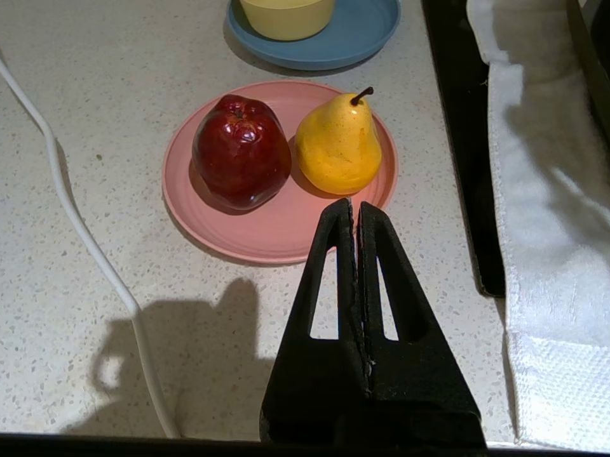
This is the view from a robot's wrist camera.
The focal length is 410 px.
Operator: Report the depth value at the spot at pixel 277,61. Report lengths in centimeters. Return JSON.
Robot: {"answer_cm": 44}
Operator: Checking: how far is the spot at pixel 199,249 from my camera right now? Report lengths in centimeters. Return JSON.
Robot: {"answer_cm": 34}
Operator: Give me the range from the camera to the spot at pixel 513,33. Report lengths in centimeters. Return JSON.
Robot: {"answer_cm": 47}
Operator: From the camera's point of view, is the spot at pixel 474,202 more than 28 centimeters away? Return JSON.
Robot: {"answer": true}
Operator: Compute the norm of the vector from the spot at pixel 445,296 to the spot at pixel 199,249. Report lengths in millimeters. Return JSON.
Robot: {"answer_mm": 202}
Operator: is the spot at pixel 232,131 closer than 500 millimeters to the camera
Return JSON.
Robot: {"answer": true}
